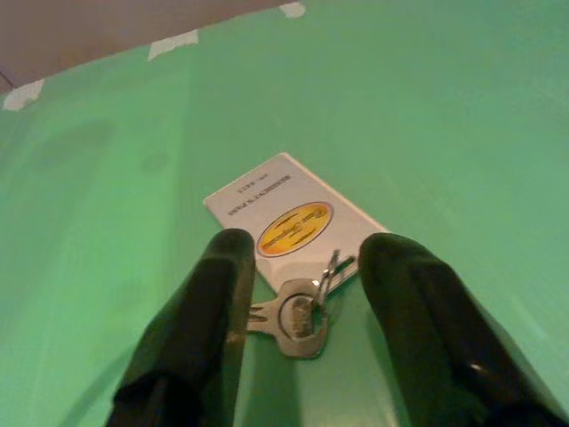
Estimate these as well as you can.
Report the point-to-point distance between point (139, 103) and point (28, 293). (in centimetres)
17.8 cm
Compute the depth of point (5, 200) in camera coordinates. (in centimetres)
26.7 cm
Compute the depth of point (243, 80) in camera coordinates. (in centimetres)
29.4 cm
